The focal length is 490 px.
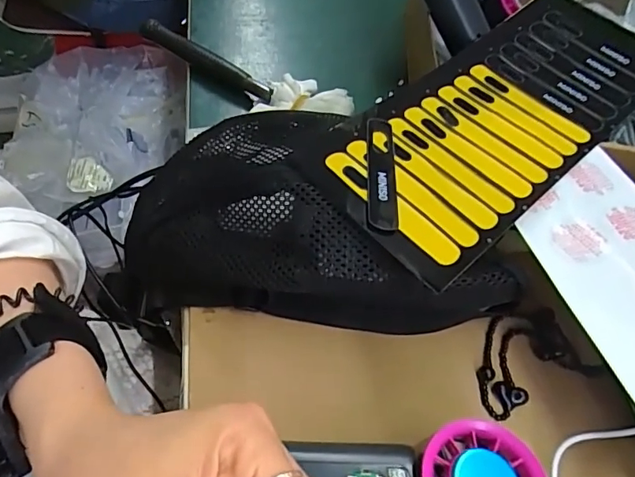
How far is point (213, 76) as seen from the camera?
0.425m

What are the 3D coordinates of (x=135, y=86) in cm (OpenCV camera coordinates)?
(-30.6, -25.5, 75.1)

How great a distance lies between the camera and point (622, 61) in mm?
404

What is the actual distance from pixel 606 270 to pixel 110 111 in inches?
26.01

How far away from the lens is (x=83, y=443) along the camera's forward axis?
0.550 ft

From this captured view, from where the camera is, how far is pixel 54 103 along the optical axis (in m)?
0.661

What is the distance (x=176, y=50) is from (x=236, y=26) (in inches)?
3.00

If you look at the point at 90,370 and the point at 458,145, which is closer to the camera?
the point at 90,370

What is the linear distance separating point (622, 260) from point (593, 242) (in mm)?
17

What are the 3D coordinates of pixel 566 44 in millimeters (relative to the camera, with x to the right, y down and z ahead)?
(192, -156, 408)

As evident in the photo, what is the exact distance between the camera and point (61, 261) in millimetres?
275

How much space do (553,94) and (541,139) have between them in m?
0.057

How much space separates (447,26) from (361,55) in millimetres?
81

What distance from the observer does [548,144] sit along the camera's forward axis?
345mm

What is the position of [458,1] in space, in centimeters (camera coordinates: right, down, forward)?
(11.8, -20.6, 42.5)

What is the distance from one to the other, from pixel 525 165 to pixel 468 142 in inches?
1.42

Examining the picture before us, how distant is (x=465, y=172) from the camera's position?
31.8cm

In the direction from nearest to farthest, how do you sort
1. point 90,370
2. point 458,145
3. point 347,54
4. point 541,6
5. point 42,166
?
point 90,370, point 458,145, point 541,6, point 347,54, point 42,166

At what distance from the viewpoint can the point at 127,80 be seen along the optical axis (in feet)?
2.446

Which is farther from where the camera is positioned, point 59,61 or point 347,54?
point 59,61

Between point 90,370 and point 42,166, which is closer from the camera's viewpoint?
point 90,370

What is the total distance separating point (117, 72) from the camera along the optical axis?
0.733 metres

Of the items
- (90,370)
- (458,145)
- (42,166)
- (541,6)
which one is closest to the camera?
(90,370)
